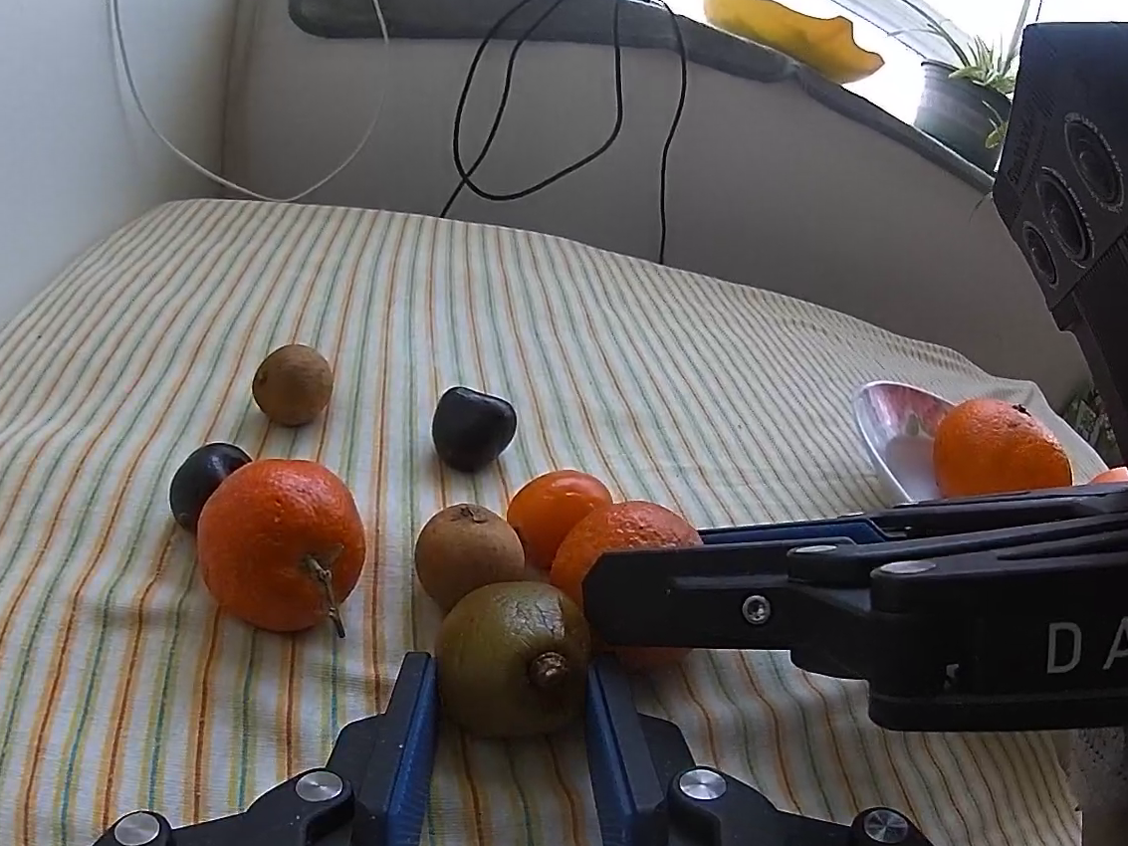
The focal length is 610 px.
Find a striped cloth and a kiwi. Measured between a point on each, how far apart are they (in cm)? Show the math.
Striped cloth: pixel (5, 662), depth ≈ 10.1 cm
Kiwi: pixel (514, 644), depth ≈ 11.2 cm
Offset in the image plane ≈ 11.7 cm
Depth offset = 11.2 - 10.1 = 1.1 cm
Straight-line distance = sqrt(offset in the image plane^2 + depth offset^2) = sqrt(11.7^2 + 1.1^2) = 11.8 cm
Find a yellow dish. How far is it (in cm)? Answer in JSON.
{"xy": [823, 42], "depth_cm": 36.4}
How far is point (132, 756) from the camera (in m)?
0.10
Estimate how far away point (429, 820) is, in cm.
10.4
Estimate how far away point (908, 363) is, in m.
0.38
